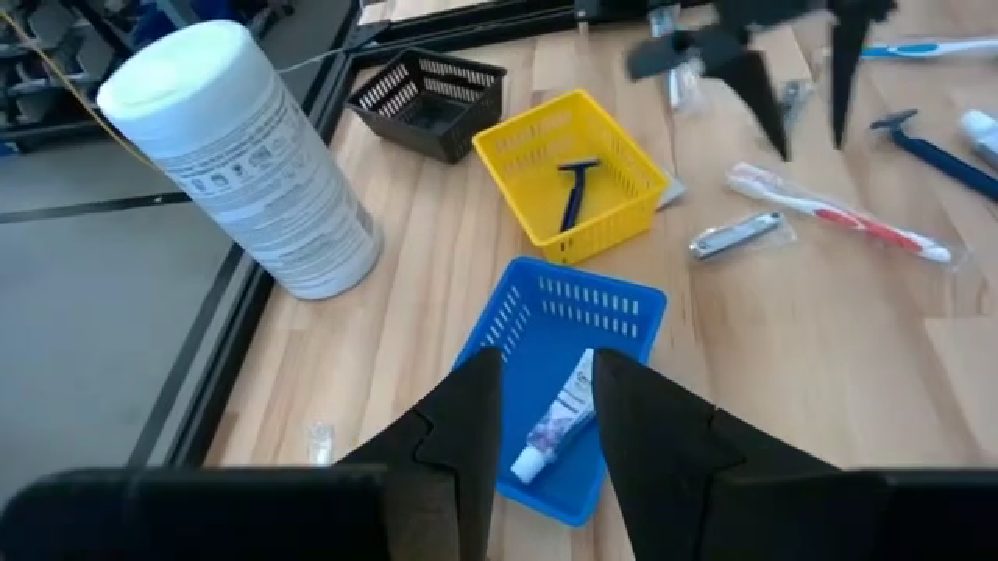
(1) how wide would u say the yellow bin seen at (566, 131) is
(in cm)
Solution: Something like 12.4 centimeters.
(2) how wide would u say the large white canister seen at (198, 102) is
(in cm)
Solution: Something like 9.9 centimeters.
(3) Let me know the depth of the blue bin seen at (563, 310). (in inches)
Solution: It's roughly 15.1 inches from the lens.
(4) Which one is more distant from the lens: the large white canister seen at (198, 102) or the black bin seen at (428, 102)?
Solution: Probably the black bin.
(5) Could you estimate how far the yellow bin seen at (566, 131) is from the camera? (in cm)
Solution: Roughly 47.5 centimeters.
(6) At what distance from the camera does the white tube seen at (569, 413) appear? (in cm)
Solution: Depth: 33.1 centimeters.
